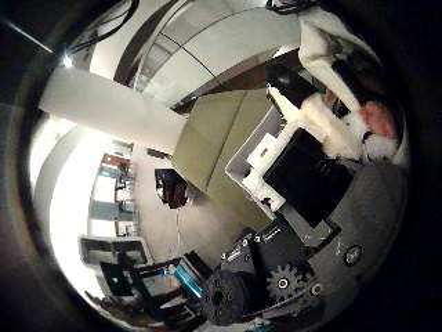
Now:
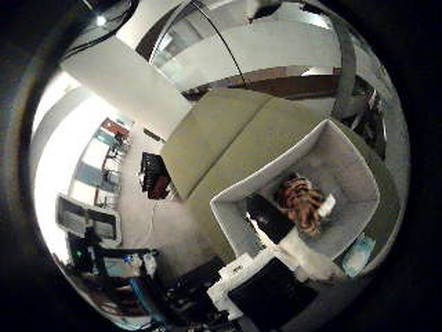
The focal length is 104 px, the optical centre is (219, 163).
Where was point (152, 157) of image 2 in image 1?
[165, 170]
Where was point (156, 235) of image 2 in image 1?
[186, 242]
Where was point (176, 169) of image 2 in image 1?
[188, 169]
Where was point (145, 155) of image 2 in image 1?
[158, 171]
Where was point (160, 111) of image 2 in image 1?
[161, 129]
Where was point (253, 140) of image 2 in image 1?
[242, 127]
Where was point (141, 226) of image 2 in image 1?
[169, 239]
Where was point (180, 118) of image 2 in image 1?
[178, 130]
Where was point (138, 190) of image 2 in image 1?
[158, 206]
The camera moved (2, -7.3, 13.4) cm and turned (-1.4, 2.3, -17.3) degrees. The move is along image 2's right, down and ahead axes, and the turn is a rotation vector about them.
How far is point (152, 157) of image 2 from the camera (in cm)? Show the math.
Match in image 1: (165, 170)
Lens distortion: too large to triangulate
Estimated depth ≈ 97.2 cm
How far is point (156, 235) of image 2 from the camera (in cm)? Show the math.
Match in image 1: (186, 242)
Lens distortion: too large to triangulate
Estimated depth ≈ 113.7 cm
